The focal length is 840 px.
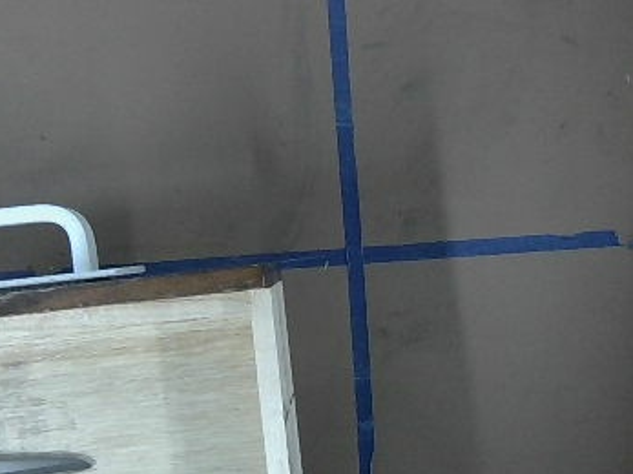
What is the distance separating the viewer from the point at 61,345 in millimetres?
398

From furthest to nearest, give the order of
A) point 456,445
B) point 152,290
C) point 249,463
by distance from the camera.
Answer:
point 456,445 > point 249,463 > point 152,290

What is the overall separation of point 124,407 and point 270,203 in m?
0.156

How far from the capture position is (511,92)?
1.592 feet

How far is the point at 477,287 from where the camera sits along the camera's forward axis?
0.500m

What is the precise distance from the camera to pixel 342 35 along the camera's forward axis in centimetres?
48.6

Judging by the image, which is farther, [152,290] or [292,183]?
[292,183]

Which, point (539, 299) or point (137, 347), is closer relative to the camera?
point (137, 347)

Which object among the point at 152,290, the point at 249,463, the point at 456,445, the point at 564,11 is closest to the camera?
the point at 152,290

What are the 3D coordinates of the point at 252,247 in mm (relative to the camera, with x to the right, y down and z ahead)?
(-38, 6, 503)

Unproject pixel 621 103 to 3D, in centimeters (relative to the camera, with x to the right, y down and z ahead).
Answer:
(17.6, -7.8, 48.3)

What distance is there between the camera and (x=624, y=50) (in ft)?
1.573

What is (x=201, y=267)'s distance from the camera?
50.6 centimetres

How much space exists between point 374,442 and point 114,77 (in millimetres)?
268

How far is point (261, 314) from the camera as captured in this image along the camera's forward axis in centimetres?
34.6

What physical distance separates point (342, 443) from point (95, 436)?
0.556 feet

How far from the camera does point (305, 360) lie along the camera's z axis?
1.674 ft

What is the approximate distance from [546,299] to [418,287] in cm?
7.6

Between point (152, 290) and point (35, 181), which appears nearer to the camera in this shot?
point (152, 290)

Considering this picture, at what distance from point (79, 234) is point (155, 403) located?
9.0 cm

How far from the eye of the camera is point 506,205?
0.493 m

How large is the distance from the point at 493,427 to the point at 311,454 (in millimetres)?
113

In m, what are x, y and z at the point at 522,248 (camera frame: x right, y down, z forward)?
(0.122, 0.007, 0.496)
